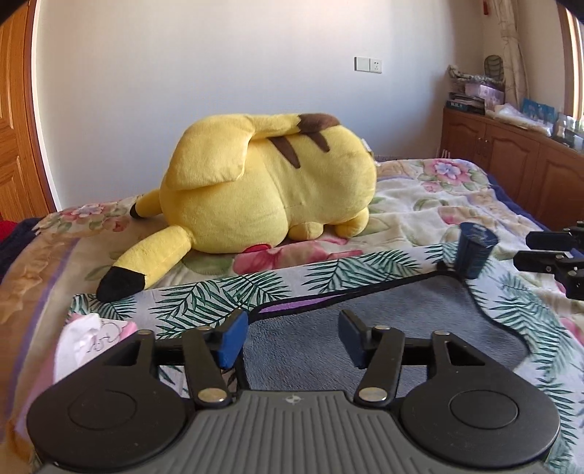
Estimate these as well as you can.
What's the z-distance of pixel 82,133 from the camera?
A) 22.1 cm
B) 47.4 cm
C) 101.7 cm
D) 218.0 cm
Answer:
C
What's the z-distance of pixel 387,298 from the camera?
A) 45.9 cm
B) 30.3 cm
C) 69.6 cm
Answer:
B
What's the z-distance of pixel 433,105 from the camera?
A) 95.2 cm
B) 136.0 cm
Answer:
B
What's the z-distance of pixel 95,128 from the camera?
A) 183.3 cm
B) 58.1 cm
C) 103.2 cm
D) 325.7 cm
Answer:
C
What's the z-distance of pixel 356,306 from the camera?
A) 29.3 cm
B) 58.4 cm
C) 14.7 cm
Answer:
A
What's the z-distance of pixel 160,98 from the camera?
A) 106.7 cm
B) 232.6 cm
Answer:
A
